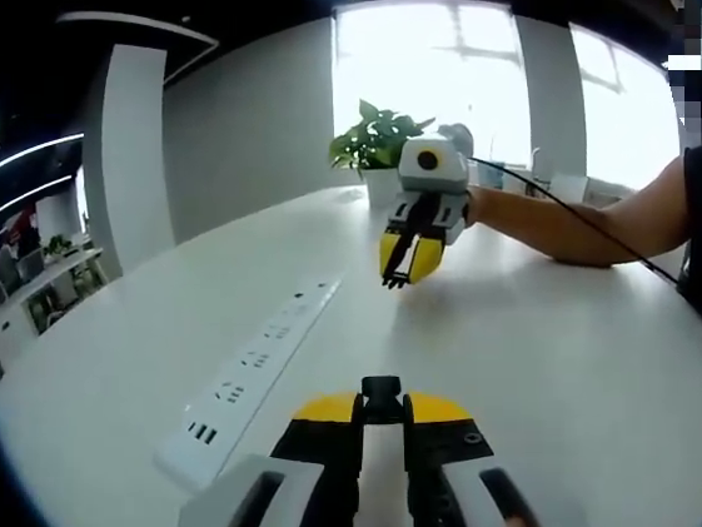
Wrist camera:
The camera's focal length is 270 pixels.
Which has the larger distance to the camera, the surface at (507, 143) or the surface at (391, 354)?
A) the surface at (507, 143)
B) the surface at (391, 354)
A
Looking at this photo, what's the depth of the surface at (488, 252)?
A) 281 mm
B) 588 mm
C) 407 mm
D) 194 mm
C
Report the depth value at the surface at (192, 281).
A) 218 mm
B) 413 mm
B
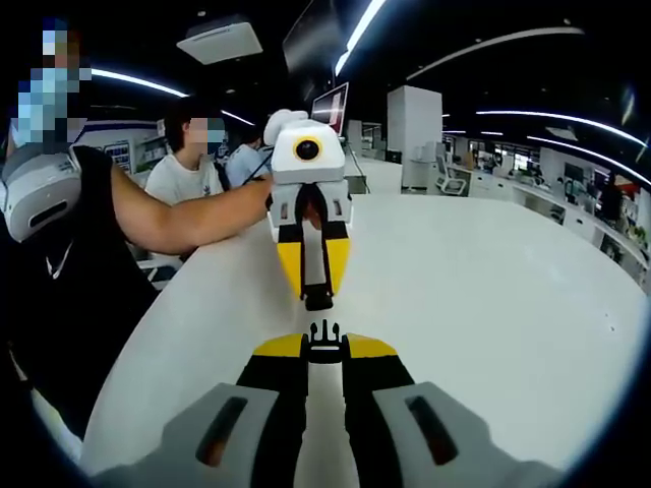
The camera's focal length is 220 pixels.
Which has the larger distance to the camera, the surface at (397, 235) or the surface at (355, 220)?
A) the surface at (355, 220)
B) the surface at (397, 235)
A
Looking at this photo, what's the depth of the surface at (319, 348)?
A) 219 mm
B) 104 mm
B
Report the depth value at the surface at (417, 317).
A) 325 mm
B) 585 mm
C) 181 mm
C
